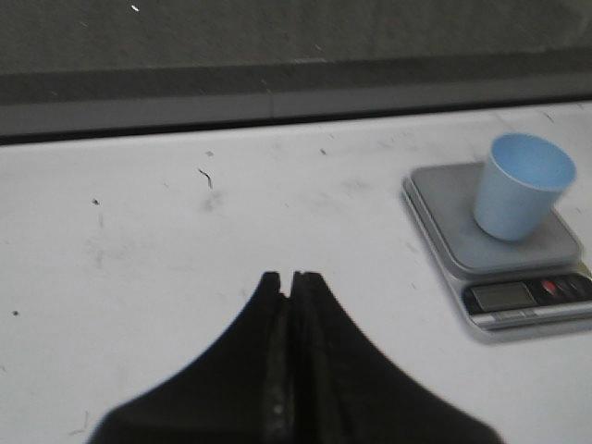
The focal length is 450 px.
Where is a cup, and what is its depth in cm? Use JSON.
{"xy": [527, 173], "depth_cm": 45.2}
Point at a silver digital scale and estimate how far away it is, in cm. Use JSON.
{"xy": [524, 289], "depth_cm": 43.4}
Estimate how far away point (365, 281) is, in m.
0.46
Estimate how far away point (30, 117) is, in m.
0.55
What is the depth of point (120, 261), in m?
0.46
